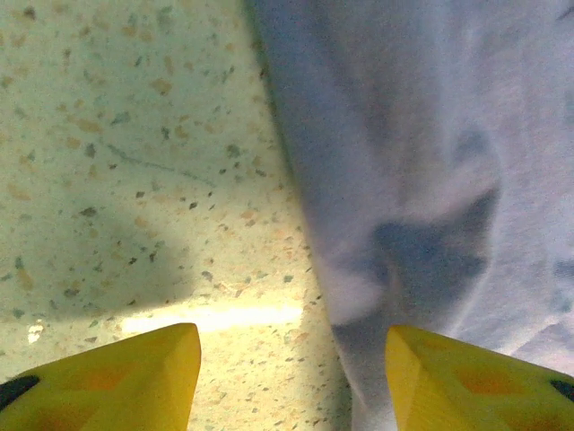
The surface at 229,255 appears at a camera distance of 0.102 meters.
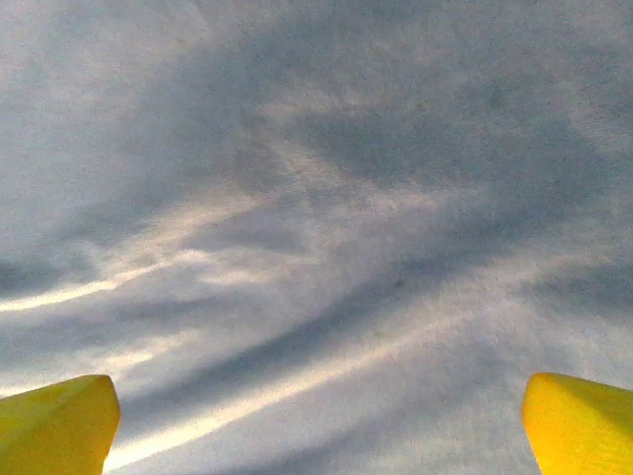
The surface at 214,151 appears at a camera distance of 0.127 meters.
